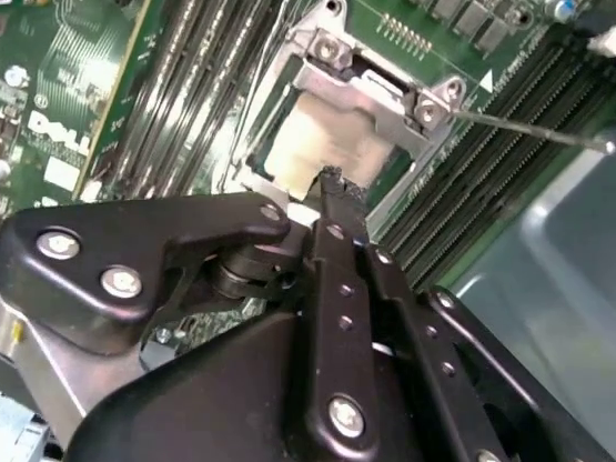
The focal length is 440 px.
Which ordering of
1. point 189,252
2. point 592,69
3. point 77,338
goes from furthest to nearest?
point 592,69
point 189,252
point 77,338

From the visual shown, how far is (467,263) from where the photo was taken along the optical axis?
214 millimetres

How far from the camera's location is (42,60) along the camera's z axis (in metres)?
0.164

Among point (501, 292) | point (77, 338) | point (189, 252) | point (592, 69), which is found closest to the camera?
point (77, 338)

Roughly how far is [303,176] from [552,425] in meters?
0.123

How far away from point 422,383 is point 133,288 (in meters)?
0.053

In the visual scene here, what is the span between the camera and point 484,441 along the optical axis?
7.1cm

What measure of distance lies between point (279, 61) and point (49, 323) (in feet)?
0.423

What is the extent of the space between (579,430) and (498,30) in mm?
130

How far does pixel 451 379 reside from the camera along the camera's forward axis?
3.24 inches

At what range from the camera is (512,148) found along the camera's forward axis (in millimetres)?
184

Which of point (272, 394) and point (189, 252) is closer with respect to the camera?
point (272, 394)

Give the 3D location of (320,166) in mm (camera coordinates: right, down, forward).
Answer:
(5, -26, 180)

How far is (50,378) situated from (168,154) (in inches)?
5.13

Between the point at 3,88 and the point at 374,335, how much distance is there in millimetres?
171

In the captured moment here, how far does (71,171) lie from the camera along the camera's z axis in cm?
18.8

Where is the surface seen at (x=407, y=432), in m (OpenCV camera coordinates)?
(0.017, 0.034, 0.075)

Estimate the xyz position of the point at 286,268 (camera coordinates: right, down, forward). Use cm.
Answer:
(-0.5, 0.9, 11.2)

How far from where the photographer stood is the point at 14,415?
9.13 inches

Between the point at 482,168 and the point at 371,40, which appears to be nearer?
the point at 371,40

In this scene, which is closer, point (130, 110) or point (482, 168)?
point (130, 110)

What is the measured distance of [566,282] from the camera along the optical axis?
0.551 feet

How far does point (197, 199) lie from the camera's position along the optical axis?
0.332 feet
